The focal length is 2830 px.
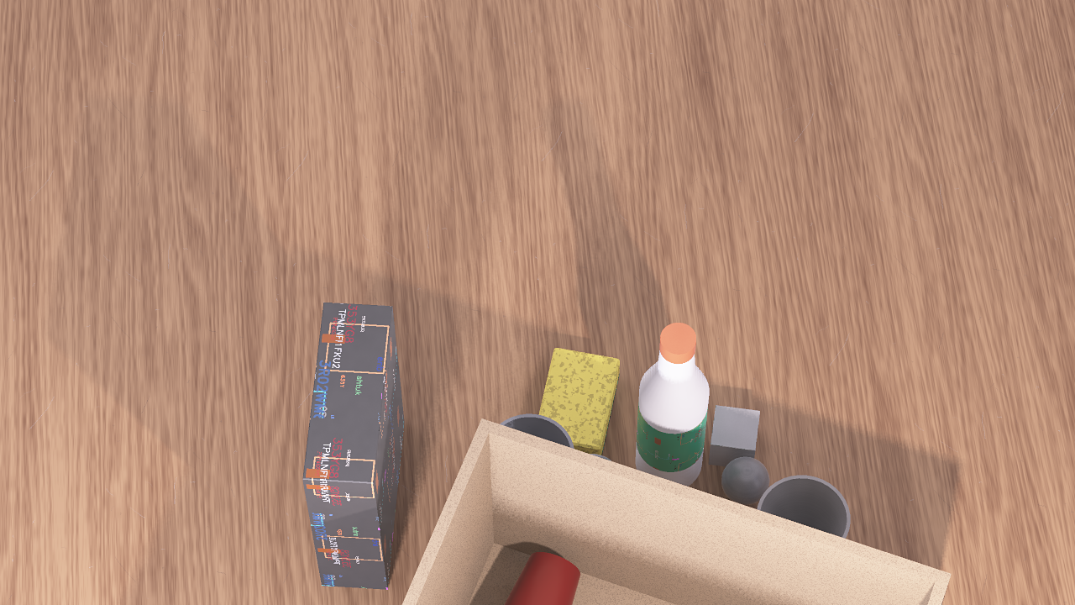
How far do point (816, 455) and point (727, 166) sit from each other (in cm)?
31.4

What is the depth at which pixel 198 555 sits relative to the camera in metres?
2.499

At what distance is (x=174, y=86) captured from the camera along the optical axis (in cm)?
274.3

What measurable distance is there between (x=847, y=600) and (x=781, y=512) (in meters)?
0.136

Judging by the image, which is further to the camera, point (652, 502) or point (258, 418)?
point (258, 418)

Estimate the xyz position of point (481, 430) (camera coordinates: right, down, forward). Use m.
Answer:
(-0.046, 0.105, 2.312)

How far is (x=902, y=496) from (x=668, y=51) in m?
0.519

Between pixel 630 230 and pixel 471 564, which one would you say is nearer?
pixel 471 564

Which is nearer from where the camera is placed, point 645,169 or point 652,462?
point 652,462

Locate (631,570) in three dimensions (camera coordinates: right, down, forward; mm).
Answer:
(81, 231, 2442)

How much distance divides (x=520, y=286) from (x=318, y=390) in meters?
0.350

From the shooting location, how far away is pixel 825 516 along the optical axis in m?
2.438

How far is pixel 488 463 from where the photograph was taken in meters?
2.352

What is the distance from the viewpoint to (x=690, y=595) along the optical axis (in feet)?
8.011

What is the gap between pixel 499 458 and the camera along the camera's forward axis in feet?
7.697

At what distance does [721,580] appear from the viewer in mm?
2392

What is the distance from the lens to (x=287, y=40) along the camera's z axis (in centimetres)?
276.8
